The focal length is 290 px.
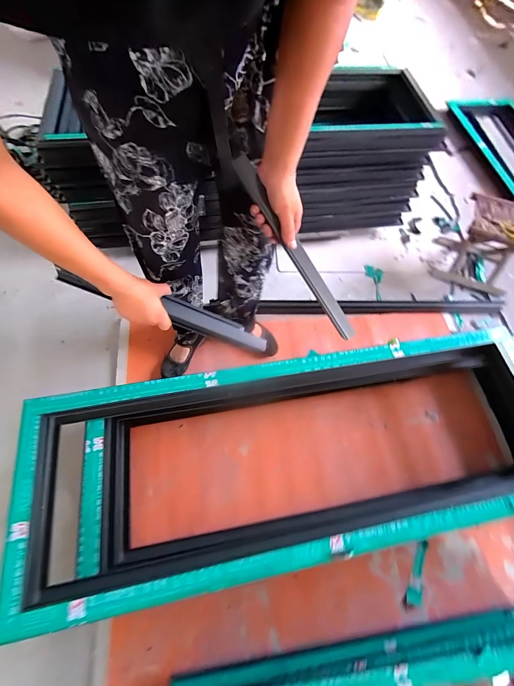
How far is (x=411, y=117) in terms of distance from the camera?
1.17 m

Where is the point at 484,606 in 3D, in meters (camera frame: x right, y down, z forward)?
(0.634, 0.734, 0.815)

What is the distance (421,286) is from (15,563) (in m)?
1.59

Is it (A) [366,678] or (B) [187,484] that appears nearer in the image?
(A) [366,678]

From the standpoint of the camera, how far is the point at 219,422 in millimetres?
983

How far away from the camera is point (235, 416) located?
3.207ft

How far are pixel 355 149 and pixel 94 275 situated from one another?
1229 mm

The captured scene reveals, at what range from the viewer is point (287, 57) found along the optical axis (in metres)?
0.36

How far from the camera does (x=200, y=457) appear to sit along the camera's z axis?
3.174ft

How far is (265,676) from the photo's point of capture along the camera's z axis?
694mm

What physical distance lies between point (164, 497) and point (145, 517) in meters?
0.07

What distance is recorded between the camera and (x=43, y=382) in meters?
1.13

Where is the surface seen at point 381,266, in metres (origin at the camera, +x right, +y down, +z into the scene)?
(0.573, -0.350, 1.341)

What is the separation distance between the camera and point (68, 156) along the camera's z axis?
36.26 inches

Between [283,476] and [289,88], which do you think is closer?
[289,88]

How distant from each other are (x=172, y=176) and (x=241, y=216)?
152mm

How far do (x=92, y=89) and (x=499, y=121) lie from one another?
2472 mm

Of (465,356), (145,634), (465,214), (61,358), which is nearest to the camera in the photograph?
(145,634)

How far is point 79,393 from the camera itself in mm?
780

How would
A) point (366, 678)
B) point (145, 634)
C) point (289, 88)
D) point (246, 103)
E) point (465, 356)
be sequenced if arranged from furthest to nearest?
point (465, 356)
point (145, 634)
point (366, 678)
point (246, 103)
point (289, 88)

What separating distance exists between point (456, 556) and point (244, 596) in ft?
2.10

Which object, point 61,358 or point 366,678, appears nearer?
point 366,678

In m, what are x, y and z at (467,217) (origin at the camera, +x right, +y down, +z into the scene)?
(1.041, -0.617, 1.445)
